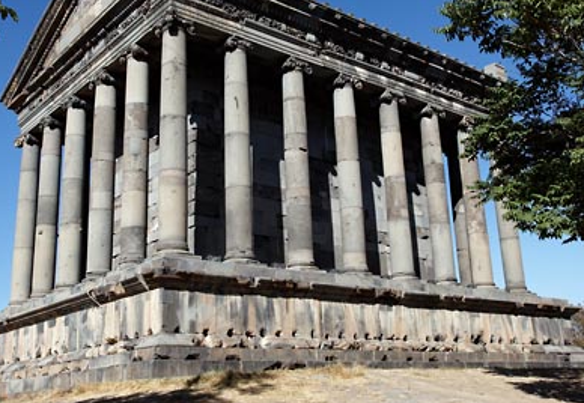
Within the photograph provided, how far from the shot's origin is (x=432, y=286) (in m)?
22.8

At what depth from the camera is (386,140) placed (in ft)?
79.9

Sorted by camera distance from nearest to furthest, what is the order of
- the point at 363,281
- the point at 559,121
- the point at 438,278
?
the point at 559,121 → the point at 363,281 → the point at 438,278

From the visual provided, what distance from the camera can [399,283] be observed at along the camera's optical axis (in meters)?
21.7

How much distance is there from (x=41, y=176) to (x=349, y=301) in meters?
12.3

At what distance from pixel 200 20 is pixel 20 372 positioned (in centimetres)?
1186

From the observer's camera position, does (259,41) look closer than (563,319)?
Yes

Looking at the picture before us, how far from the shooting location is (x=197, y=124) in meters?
23.0

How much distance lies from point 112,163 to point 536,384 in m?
13.5

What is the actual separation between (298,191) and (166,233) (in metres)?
4.52

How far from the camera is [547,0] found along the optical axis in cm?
1243

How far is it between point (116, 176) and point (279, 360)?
10.9 meters

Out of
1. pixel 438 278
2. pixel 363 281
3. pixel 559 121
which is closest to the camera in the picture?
pixel 559 121

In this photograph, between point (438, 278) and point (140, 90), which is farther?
point (438, 278)

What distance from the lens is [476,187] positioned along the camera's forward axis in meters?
16.5

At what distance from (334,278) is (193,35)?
26.9 ft

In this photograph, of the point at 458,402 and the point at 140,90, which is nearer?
the point at 458,402

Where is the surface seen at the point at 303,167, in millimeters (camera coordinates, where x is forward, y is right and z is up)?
(20776, 330, 1008)

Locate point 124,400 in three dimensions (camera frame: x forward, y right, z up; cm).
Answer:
(1326, -317, -376)

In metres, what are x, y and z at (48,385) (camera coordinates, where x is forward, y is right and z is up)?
(17.77, -6.17, -4.67)

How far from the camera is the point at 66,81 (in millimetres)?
24806

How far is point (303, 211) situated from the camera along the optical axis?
20.4m

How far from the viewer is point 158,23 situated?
787 inches
